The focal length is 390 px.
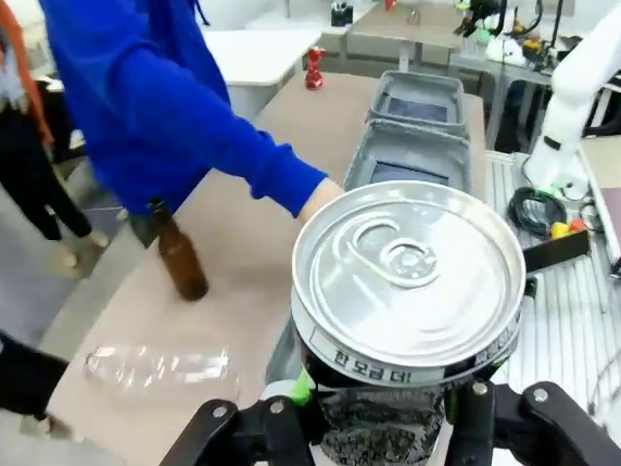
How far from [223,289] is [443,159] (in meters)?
0.519

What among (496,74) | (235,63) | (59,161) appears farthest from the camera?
(496,74)

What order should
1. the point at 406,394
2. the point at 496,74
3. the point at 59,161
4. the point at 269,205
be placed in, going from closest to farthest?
the point at 406,394 < the point at 269,205 < the point at 59,161 < the point at 496,74

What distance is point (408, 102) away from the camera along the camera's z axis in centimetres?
102.1

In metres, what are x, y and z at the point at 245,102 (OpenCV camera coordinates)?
(-0.231, -0.465, 1.342)

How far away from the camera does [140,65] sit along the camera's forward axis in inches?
17.89

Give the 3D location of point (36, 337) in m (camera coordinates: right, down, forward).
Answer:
(-1.303, 0.480, 1.504)

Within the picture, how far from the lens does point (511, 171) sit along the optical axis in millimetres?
1042

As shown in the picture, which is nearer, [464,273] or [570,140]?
[464,273]

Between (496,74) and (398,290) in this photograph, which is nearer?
(398,290)

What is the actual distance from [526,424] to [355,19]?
228.1 cm

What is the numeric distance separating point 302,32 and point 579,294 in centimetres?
143.6

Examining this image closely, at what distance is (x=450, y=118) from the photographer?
3.137ft

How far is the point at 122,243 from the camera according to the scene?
74.80 inches

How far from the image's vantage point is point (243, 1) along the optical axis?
277.1cm

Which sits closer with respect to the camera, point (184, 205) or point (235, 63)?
point (184, 205)

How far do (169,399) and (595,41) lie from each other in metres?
1.069

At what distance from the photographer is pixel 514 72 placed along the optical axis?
1.707 meters

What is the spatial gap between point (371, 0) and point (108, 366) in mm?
2606

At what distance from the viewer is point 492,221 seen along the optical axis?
0.362 feet

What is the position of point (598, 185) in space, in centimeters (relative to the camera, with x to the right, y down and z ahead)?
(81.8, -14.4, 90.6)

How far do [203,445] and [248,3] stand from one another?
337.0 cm

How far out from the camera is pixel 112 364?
512 millimetres
